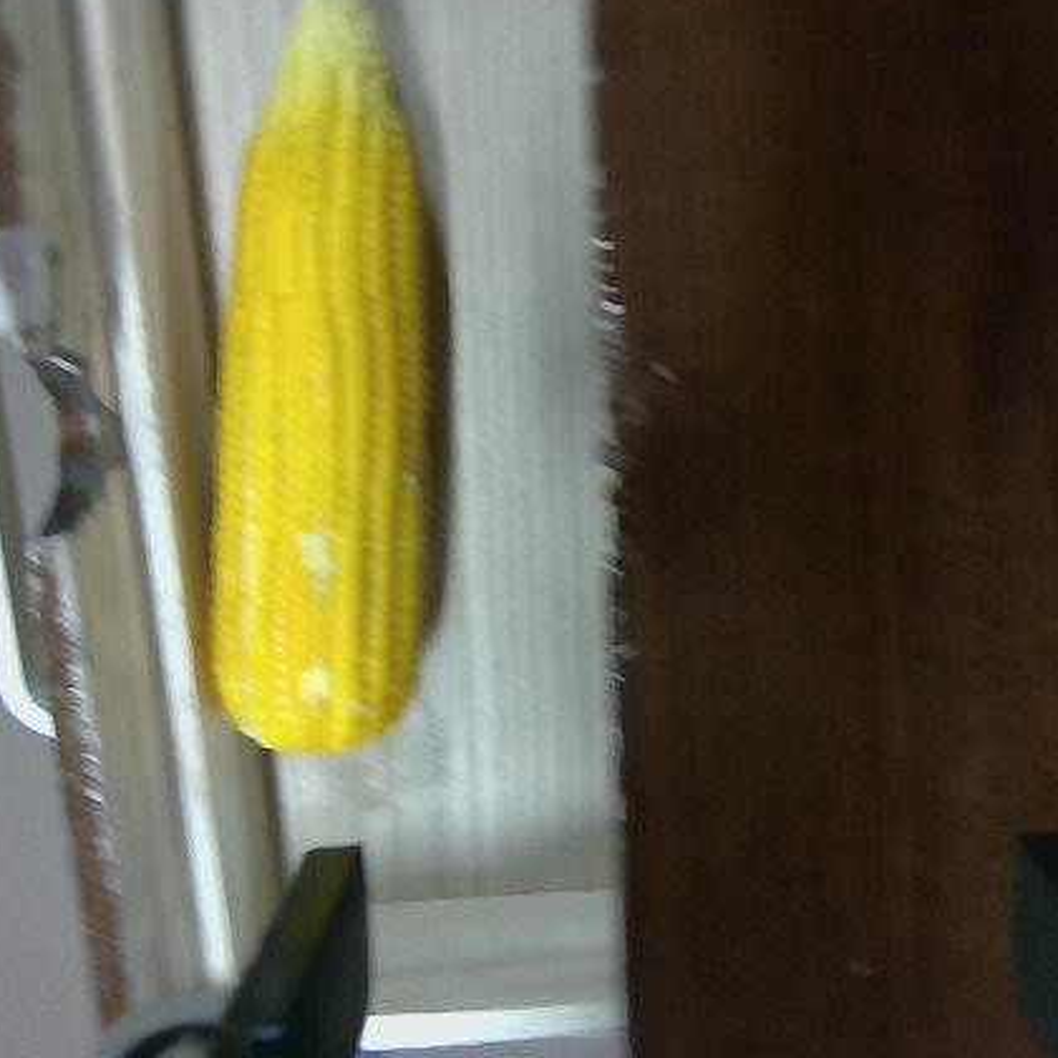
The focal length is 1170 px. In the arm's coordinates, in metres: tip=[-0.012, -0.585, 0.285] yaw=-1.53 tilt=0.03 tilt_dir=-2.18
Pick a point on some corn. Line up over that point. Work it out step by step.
Corn: pixel (323, 376)
Spot straight below the gripper: (649, 704)
Offset right in the picture ≈ -0.070 m
Offset up in the picture ≈ 0.064 m
Picture right, in the arm's axes = (cos(yaw), sin(yaw)) = (cos(-1.53), sin(-1.53)) = (0.041, -0.999)
Picture up, in the arm's axes = (-sin(yaw), cos(yaw)) = (0.999, 0.041)
Move = offset right * picture right + offset up * picture up = -0.070 * (0.041, -0.999) + 0.064 * (0.999, 0.041) = (0.061, 0.073) m
New position = tip + move = (-0.012, -0.585) + (0.061, 0.073) = (0.049, -0.512) m
Distance to move = sqrt(0.061^2 + 0.073^2) = 0.095 m
Lined up before the move (within 0.02 m)? 0.095 >= 0.02, so no
